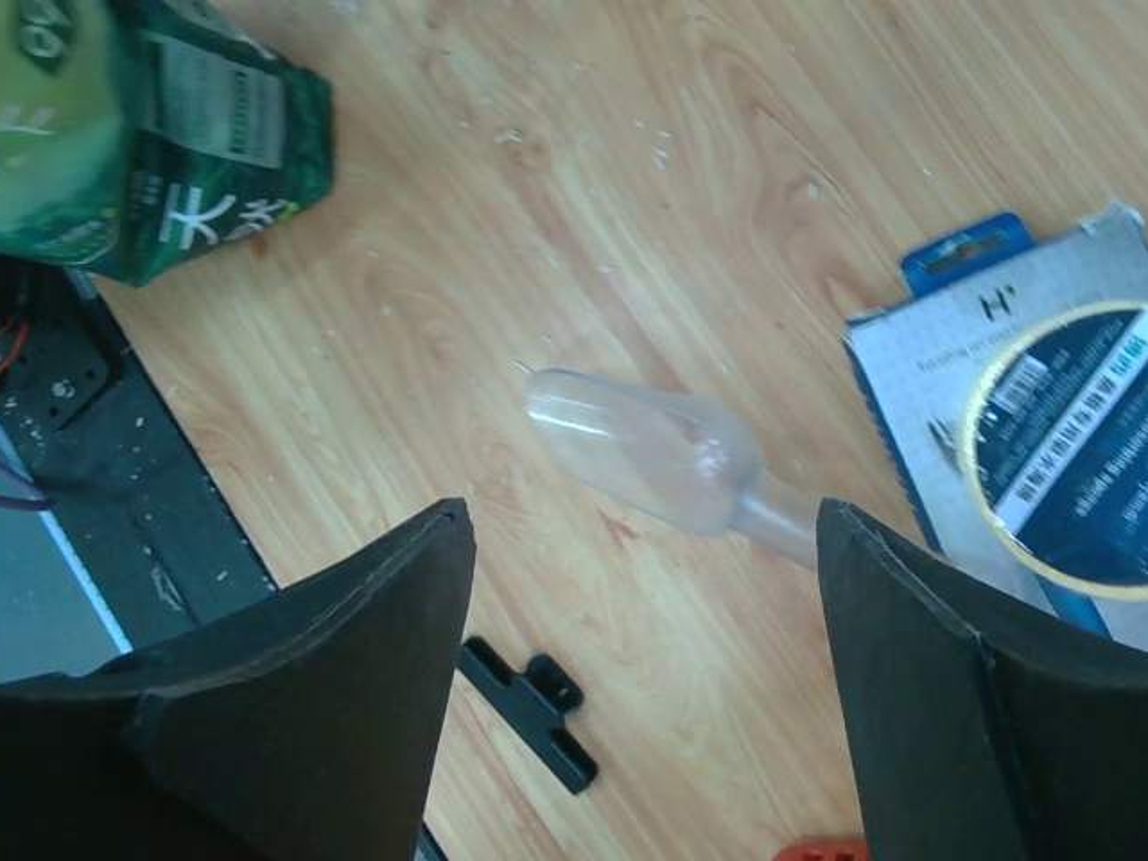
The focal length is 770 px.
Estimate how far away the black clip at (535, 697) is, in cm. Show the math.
Real size ≈ 9.1 cm
Edges: (482, 637), (596, 764)
Apparent size = √((596 - 482)² + (764 - 637)²) = 171 px
Distance = focal length · real size / apparent size = 770 · 9.1 / 171 = 41.0 cm
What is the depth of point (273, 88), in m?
0.384
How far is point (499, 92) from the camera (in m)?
0.388
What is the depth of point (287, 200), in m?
0.404
